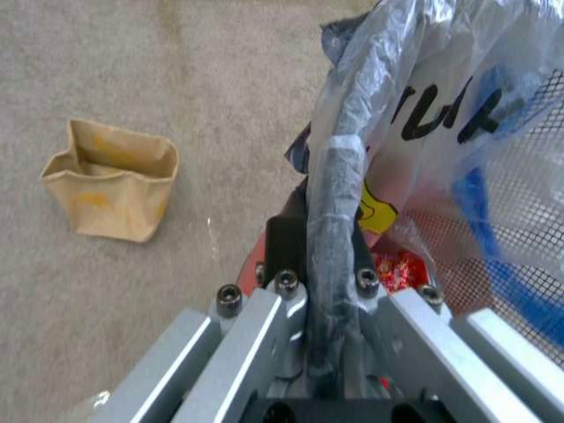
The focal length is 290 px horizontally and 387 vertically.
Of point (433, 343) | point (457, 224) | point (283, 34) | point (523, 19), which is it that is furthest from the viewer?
point (283, 34)

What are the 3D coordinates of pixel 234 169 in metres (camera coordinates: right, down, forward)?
(-0.087, -0.057, 0.537)

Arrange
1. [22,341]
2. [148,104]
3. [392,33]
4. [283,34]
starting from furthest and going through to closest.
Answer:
[283,34], [148,104], [22,341], [392,33]

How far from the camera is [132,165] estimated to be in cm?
44.5

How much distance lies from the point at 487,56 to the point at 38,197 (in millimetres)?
550

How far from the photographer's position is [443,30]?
121 millimetres

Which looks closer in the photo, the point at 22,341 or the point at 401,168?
the point at 401,168

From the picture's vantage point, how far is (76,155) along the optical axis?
40.7 cm

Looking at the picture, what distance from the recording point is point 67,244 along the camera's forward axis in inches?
16.25

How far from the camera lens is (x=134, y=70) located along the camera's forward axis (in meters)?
0.570

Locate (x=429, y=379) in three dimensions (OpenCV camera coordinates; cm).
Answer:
(3.6, 3.1, 7.0)

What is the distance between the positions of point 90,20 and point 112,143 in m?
0.314

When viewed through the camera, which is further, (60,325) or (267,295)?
(60,325)

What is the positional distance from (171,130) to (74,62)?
0.214 m

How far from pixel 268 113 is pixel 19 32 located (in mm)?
487

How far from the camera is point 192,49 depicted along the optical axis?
2.048 ft

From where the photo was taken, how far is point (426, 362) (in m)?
0.070

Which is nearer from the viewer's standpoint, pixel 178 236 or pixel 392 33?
pixel 392 33

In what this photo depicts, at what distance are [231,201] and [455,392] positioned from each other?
46.7 cm

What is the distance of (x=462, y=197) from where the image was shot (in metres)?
0.206

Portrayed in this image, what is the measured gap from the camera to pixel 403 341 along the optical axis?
7.9 centimetres

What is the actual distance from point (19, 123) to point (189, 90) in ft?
0.917

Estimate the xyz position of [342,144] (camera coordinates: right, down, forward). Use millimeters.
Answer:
(22, -17, 102)
